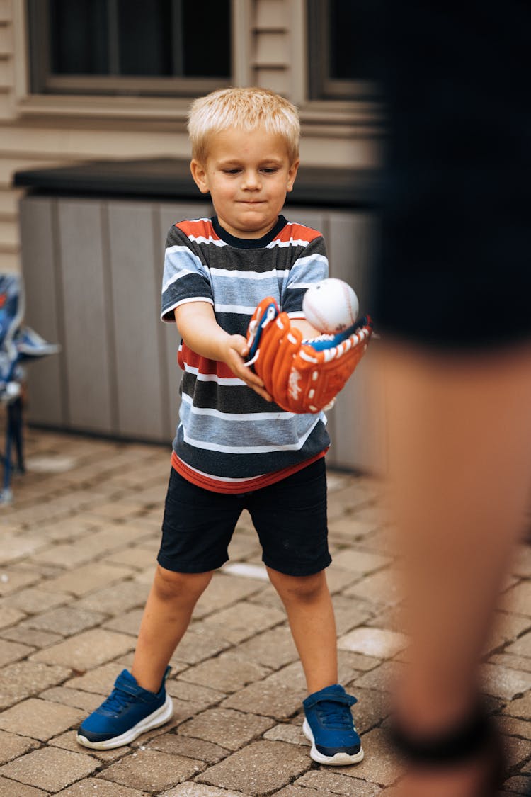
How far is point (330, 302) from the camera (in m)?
2.34
